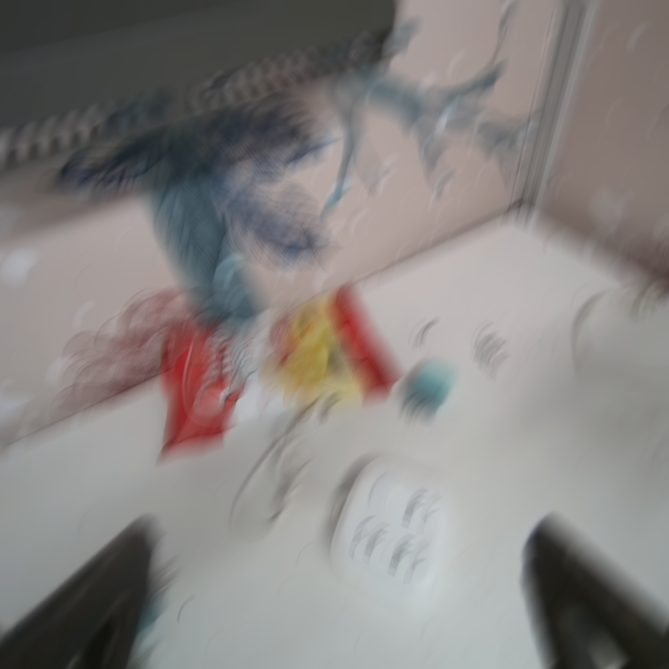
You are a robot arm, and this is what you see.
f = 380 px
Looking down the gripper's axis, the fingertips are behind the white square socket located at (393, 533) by 17.2 cm.
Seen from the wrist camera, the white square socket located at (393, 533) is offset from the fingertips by 5.6 cm to the right.
